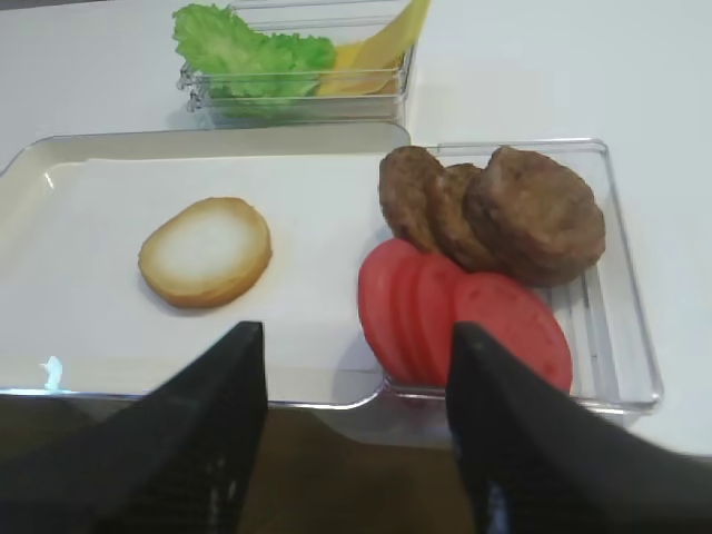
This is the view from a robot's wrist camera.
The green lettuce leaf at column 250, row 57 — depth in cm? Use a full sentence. The scene depth at the green lettuce leaf at column 250, row 57 is 51.4cm.
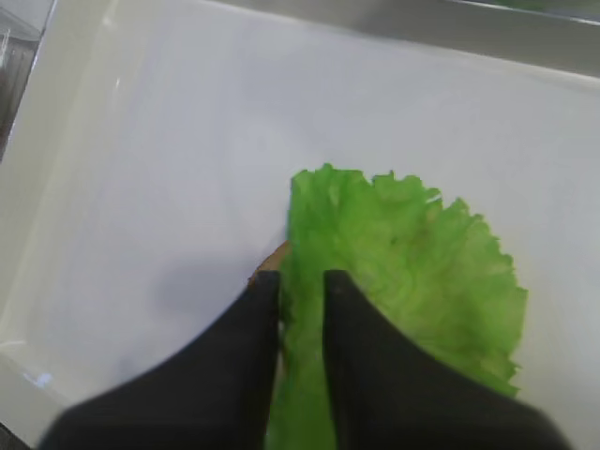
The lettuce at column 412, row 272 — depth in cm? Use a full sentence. The scene depth at the lettuce at column 412, row 272 is 16.3cm.
